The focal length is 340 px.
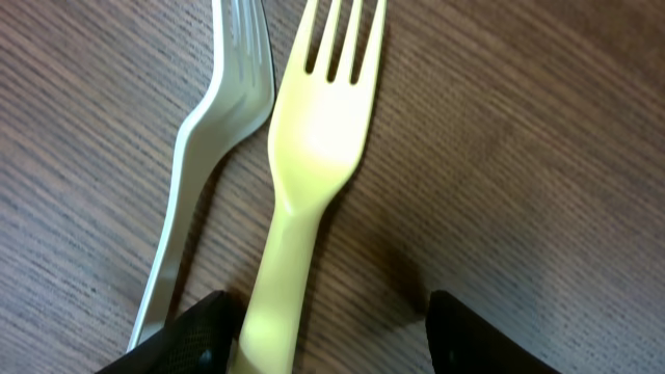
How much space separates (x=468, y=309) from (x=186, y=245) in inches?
3.07

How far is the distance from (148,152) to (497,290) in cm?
11.2

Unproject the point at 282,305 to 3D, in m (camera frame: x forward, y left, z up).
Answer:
(0.092, 0.014, -0.032)

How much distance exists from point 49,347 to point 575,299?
16.0 centimetres

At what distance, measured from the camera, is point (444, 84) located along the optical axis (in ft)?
0.320

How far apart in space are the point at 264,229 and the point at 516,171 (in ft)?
0.253

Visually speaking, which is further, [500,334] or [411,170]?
[411,170]

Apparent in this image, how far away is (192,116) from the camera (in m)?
0.093

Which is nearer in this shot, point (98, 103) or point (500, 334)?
point (500, 334)

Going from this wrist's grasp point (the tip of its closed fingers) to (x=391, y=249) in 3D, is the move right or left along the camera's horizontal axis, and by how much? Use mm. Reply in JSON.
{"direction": "right", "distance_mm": 18}

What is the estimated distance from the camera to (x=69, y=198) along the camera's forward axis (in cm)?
9.6

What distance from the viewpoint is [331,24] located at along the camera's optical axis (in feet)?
0.305

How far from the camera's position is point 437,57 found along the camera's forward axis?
97mm

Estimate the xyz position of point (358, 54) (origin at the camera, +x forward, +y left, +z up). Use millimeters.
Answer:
(96, -7, 38)

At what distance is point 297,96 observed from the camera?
9.3 cm

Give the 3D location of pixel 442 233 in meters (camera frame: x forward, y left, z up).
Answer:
(0.101, -0.033, -0.014)

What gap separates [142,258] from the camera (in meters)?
0.098

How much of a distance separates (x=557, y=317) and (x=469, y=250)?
3.6cm

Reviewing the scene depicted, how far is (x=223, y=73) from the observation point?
89 mm

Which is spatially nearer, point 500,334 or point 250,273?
point 500,334

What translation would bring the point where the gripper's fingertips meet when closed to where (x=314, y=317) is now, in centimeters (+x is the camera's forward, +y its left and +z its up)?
(0.6, 0.5, -0.5)

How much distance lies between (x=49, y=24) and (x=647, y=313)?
0.647ft

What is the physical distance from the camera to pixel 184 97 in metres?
0.095

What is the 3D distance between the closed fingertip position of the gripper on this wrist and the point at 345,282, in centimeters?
0.9
